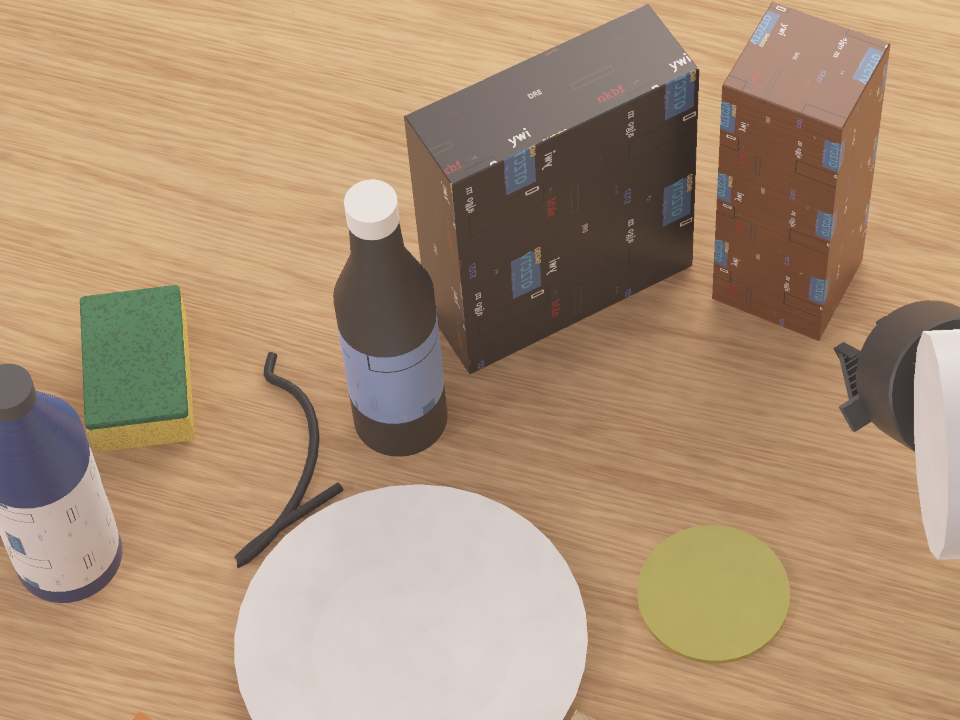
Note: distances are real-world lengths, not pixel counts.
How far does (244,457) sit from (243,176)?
0.222 metres

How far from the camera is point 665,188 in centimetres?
162.9

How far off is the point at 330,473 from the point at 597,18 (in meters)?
0.405

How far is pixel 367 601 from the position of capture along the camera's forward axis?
1.591 meters

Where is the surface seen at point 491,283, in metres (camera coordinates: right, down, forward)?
(0.007, -0.047, 1.610)

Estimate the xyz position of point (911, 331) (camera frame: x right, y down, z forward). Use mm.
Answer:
(221, -15, 1338)

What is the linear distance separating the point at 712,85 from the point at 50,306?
1.556ft

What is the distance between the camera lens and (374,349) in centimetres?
154.7

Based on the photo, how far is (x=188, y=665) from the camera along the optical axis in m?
1.578

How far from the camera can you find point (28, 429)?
147.3 cm

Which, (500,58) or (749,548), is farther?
(500,58)

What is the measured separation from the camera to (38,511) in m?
1.510

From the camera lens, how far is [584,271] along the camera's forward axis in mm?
1655

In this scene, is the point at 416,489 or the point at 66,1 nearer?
the point at 416,489

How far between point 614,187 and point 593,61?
0.086 m

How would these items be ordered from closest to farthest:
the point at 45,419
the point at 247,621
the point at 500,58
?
1. the point at 45,419
2. the point at 247,621
3. the point at 500,58

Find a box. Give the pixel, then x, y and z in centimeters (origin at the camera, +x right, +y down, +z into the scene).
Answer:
(556, 186), at (4.6, -10.4, 156.5)

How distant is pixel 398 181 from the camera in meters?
1.768
